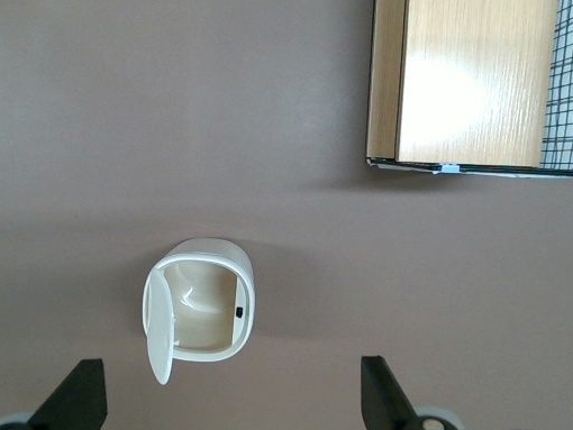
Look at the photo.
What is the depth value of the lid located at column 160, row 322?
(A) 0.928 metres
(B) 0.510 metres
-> B
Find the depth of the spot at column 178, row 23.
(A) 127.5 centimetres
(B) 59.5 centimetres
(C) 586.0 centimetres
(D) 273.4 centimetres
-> B
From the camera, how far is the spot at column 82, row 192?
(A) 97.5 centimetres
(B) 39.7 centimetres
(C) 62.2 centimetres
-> C
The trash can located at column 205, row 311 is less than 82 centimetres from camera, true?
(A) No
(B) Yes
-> B
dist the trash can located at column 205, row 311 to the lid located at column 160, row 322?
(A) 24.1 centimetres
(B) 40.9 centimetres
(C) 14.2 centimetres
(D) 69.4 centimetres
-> C
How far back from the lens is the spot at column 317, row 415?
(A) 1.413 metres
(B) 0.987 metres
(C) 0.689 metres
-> C
